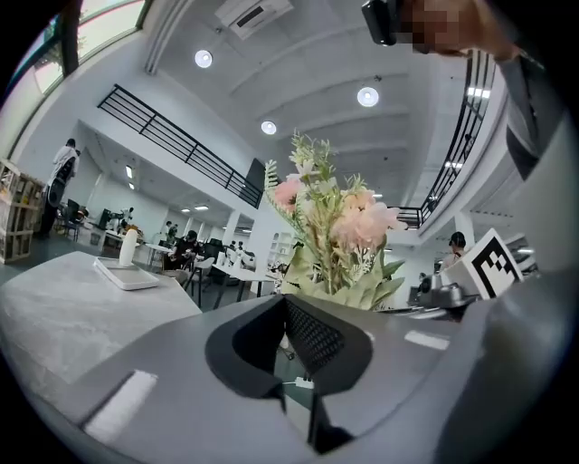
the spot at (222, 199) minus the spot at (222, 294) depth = 2.46 m
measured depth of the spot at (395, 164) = 5.16 m
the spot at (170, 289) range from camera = 0.56 m
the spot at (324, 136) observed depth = 5.13 m
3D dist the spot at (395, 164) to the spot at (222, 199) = 7.70 m
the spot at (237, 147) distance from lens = 4.57 m
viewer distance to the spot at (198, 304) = 1.80 m
